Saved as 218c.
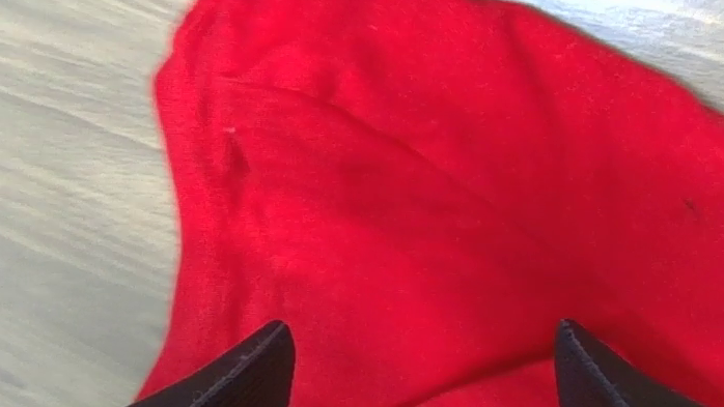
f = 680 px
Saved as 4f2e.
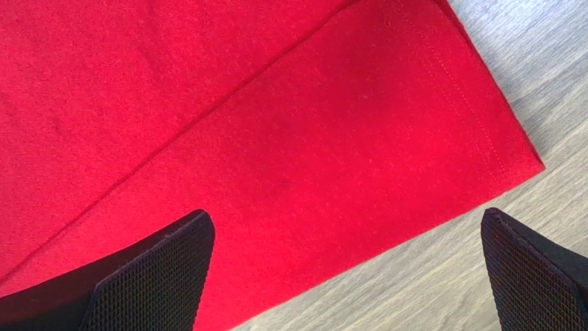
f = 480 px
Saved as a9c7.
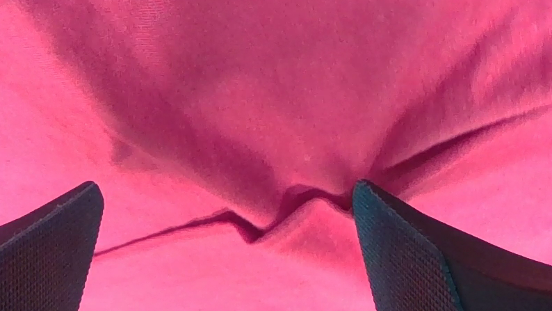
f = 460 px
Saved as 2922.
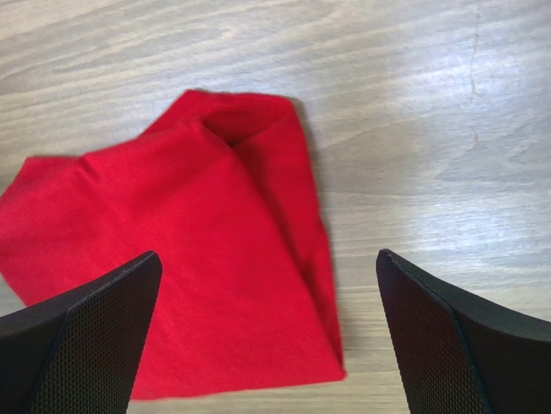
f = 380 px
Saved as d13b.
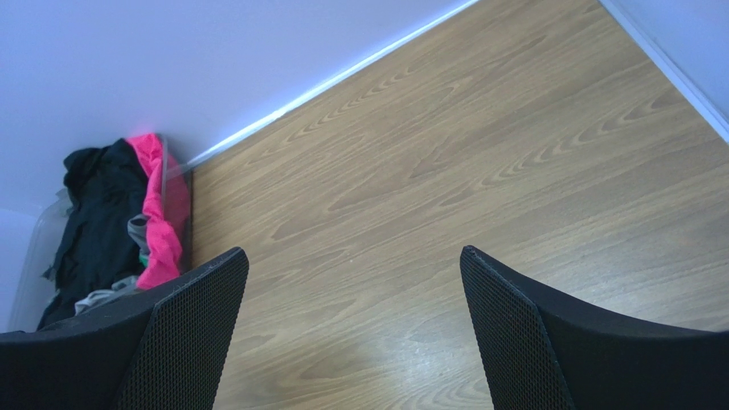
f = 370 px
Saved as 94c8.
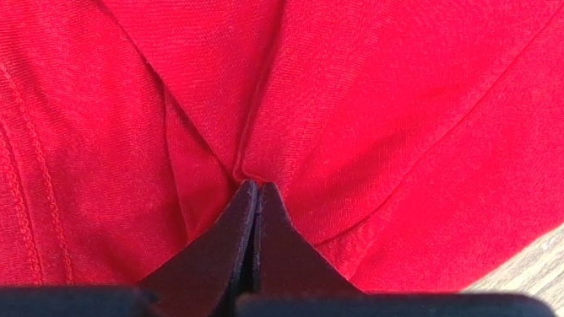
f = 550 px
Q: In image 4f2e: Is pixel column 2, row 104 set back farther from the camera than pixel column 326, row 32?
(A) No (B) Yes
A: (B)
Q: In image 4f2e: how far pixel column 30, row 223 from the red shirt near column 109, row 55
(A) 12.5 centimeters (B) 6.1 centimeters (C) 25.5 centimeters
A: (A)
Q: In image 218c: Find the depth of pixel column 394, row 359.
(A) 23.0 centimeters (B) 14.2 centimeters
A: (A)
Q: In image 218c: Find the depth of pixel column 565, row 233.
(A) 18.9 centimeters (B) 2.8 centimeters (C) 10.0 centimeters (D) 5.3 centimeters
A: (A)
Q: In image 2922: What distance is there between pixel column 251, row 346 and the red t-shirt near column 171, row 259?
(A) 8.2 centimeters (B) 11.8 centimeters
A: (A)
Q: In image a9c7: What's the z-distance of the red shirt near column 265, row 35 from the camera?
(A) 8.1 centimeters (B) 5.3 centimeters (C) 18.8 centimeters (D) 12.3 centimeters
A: (D)
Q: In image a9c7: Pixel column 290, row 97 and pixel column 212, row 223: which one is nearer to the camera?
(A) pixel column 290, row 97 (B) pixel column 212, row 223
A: (A)
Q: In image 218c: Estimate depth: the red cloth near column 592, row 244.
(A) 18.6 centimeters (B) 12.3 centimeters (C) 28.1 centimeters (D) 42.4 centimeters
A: (A)
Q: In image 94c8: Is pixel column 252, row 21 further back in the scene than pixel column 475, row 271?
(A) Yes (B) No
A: (B)
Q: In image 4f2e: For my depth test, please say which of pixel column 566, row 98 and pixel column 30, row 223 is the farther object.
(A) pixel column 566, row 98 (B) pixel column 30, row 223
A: (B)
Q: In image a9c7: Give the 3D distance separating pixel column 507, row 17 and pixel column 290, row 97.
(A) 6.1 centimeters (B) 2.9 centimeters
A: (A)
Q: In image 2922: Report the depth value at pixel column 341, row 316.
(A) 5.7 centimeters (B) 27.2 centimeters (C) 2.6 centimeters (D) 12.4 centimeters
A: (B)
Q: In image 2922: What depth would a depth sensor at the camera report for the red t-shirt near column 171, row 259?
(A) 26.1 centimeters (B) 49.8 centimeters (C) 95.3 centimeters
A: (A)
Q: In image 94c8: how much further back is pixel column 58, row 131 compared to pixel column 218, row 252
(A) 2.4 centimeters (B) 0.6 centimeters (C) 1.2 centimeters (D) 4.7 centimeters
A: (D)
